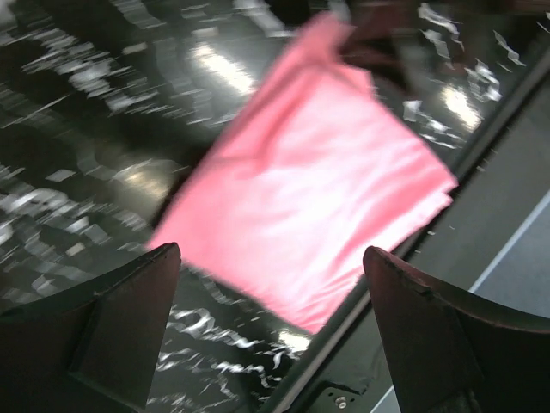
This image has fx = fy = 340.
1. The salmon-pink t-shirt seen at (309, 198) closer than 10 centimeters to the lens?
No.
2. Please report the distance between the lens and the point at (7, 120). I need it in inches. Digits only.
8.4
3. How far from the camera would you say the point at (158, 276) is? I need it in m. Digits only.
0.121
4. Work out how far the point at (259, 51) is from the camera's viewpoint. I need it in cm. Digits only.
24.5
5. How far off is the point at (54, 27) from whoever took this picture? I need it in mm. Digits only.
204
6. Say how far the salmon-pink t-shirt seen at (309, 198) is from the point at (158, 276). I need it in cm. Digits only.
16.3
